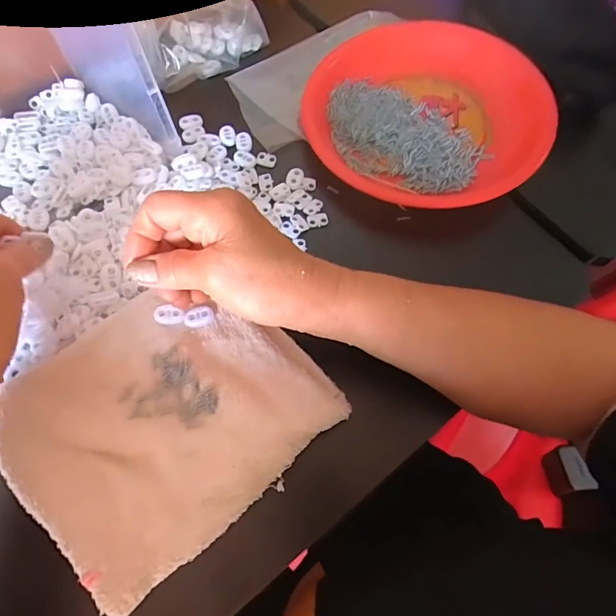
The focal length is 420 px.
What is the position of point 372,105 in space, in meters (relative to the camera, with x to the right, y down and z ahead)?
(0.064, -0.200, 0.418)

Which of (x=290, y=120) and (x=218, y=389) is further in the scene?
(x=290, y=120)

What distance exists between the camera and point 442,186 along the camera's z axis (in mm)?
377

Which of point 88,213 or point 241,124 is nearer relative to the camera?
point 88,213

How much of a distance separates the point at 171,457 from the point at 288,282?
13.8cm

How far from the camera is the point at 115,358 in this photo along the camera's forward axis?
0.30 meters

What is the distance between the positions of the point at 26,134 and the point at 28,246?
174 mm

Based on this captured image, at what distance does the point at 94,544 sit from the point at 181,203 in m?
0.21

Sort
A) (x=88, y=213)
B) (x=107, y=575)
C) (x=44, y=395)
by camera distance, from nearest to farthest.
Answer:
(x=107, y=575) → (x=44, y=395) → (x=88, y=213)

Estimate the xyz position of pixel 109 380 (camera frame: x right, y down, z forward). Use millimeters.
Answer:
(-139, 51, 297)

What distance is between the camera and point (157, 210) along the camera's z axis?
24.4cm

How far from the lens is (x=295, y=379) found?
0.30 m

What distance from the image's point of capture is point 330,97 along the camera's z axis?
1.384 feet

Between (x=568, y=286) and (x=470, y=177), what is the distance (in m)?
0.14

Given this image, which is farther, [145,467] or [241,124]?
[241,124]

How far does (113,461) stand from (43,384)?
74 mm

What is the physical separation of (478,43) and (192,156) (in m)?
0.30

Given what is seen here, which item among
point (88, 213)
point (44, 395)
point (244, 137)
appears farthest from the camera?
point (244, 137)

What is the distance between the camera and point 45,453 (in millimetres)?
270

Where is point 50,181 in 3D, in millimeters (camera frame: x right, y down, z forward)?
(-223, -109, 366)

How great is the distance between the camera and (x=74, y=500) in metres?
0.26

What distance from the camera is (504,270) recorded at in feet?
1.43

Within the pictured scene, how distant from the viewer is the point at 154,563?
248 millimetres
